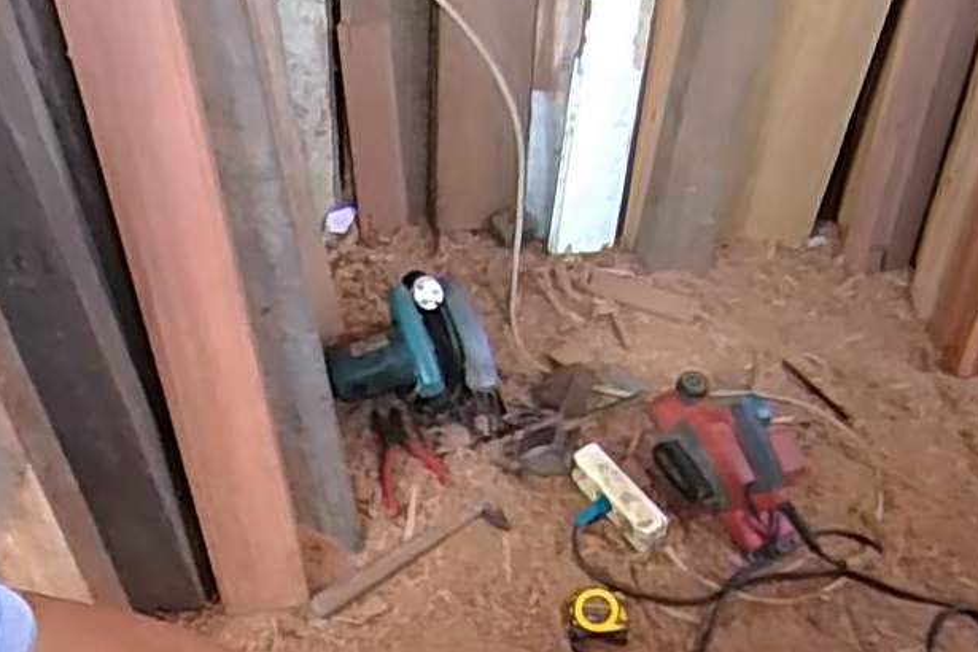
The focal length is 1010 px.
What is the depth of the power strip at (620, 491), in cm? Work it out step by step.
Endpoints: (573, 453), (662, 543)
Physical size ≈ 16.4 cm
Size in pixels = √((662 - 573)² + (543 - 453)²) = 127 px
Distance from the camera = focal length · physical size / size in pixels = 1010 · 16.4 / 127 = 130.4 cm
